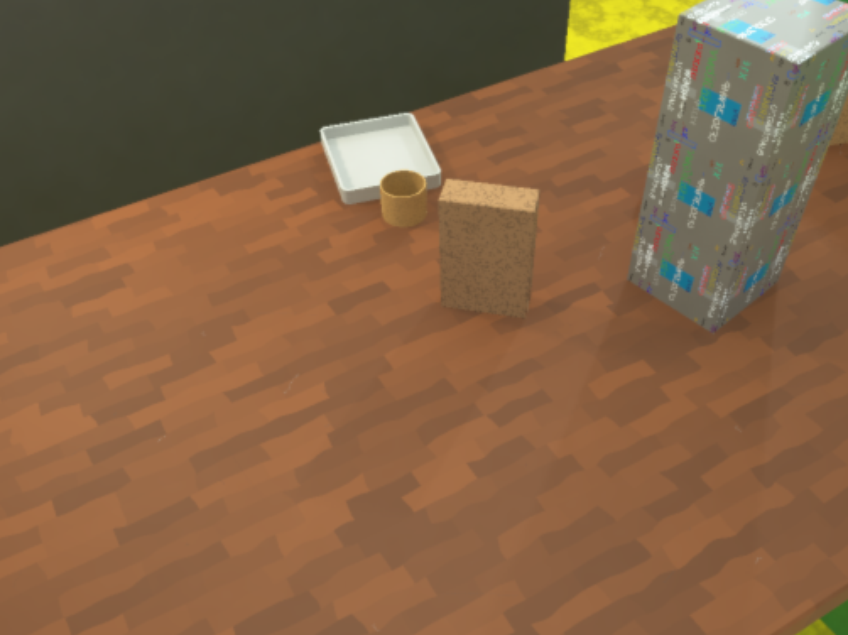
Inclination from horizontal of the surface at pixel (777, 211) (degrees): 90
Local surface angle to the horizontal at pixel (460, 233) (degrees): 90
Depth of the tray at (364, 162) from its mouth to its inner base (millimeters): 11
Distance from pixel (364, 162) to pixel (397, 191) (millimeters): 62
